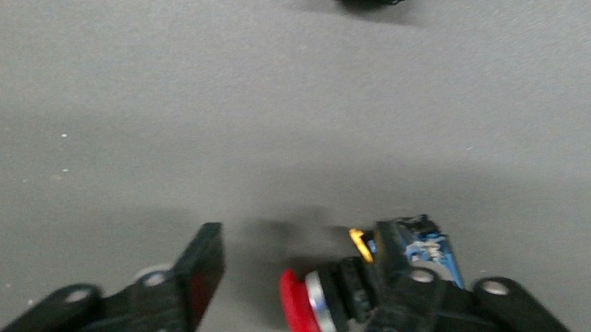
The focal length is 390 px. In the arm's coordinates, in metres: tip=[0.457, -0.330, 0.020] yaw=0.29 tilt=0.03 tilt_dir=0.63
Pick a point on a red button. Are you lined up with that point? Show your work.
Red button: at (299, 319)
Where the gripper would land: (301, 229)
Gap right in the image ≈ -0.001 m
Gap up in the image ≈ -0.028 m
Image right, in the arm's axes = (cos(yaw), sin(yaw)) = (cos(0.29), sin(0.29)) = (0.958, 0.286)
Image up, in the arm's axes = (-sin(yaw), cos(yaw)) = (-0.286, 0.958)
Move = gap right * image right + gap up * image up = -0.001 * (0.958, 0.286) + (-0.028) * (-0.286, 0.958) = (0.007, -0.027) m
Target = tip + move = (0.457, -0.330) + (0.007, -0.027) = (0.464, -0.357) m
Length of the move = sqrt(0.007^2 + (-0.027)^2) = 0.028 m
Lined up (within 0.02 m)? 0.028 >= 0.02, so no
